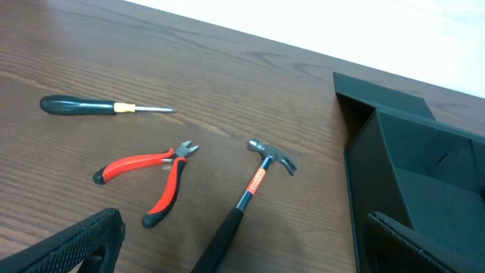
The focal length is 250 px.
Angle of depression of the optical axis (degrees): 44
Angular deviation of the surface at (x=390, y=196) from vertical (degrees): 1
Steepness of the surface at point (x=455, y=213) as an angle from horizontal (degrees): 1
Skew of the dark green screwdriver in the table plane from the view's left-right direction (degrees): 10
